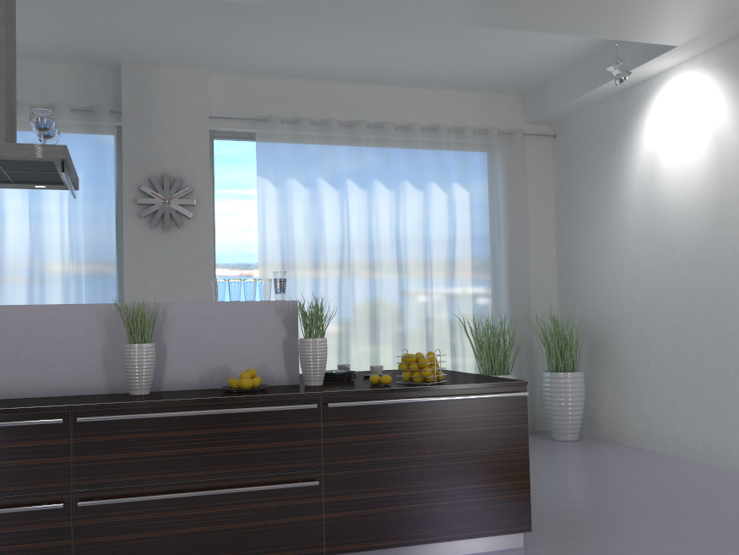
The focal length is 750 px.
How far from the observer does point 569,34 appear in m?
5.43

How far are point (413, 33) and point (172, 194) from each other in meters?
2.48

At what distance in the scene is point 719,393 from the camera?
18.8 ft

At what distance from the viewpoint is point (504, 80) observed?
7.40m

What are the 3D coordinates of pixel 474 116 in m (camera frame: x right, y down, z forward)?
(1.08, -1.66, 7.75)

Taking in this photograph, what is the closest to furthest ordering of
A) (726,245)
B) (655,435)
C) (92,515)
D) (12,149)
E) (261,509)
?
(92,515) → (261,509) → (12,149) → (726,245) → (655,435)

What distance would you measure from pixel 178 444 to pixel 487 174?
16.9 feet

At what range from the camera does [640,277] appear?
6.62 meters

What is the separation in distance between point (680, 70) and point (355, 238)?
3.15 metres

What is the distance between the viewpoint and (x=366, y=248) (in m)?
7.19

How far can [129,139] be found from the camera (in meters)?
6.55

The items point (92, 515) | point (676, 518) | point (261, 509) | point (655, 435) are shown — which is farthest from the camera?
point (655, 435)

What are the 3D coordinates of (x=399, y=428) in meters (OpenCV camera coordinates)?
(0.14, 0.73, 3.62)

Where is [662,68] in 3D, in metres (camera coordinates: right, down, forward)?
(2.41, -1.72, 6.23)

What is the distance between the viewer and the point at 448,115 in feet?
25.1

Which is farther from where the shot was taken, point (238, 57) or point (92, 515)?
point (238, 57)

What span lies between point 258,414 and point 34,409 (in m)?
0.95

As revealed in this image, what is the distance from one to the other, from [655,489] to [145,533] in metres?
3.44

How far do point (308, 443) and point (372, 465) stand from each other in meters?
0.33

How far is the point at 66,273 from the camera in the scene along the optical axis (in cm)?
636

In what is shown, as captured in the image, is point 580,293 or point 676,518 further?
point 580,293

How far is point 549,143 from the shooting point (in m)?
8.00

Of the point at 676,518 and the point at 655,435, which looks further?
the point at 655,435
